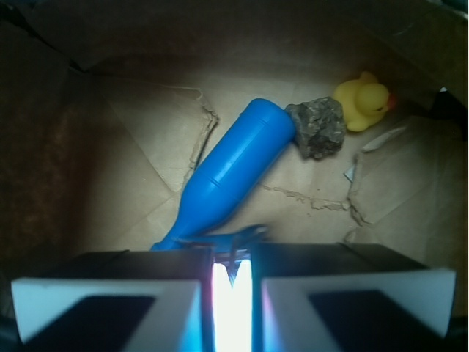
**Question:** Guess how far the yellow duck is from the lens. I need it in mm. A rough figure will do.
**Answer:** That's 131 millimetres.

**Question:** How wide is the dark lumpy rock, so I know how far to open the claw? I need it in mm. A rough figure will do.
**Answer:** I'd estimate 28 millimetres.

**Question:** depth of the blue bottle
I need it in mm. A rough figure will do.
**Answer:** 131 millimetres.

